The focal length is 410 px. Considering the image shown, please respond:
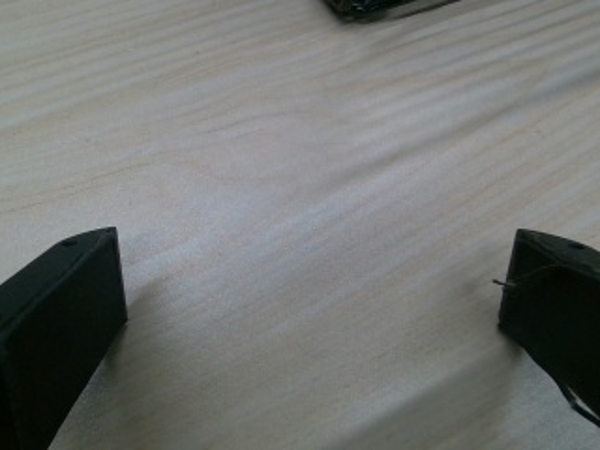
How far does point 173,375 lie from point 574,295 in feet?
0.266

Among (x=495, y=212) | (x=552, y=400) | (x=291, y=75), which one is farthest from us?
(x=291, y=75)

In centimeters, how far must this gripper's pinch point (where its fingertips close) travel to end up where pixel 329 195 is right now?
1.7

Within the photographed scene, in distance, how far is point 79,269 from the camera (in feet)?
0.230

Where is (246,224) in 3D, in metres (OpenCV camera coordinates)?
(-0.015, 0.000, 0.110)

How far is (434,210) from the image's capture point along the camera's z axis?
0.115m

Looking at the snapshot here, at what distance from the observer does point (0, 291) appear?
6.1cm

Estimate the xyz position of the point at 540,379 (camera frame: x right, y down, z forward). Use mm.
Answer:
(55, 35, 96)

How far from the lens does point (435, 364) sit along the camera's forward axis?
0.315ft

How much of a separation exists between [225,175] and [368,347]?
61 mm

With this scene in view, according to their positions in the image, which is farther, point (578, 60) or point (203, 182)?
point (578, 60)

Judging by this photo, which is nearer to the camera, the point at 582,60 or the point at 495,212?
the point at 495,212

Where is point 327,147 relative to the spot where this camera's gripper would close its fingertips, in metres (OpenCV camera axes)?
(0.005, -0.031, 0.009)

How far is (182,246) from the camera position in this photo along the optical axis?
10.7cm

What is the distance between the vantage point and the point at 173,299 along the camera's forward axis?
0.328 feet

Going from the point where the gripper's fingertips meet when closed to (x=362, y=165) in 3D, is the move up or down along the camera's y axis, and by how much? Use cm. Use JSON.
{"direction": "up", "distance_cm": 2.5}

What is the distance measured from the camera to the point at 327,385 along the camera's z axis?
0.305ft

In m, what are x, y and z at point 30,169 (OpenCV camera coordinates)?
(-0.080, -0.016, 0.115)

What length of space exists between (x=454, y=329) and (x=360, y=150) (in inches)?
2.19

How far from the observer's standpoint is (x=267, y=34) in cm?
14.4

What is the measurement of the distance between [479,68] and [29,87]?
15.0cm

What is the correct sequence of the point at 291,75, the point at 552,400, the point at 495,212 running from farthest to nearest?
the point at 291,75
the point at 495,212
the point at 552,400

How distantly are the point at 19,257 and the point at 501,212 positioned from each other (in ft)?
0.429

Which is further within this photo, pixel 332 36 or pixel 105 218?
pixel 332 36

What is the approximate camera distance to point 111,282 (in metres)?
0.081

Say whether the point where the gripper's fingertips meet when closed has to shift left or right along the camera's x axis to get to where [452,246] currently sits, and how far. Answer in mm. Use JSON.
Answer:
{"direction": "right", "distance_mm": 38}

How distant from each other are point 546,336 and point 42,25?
7.11 inches
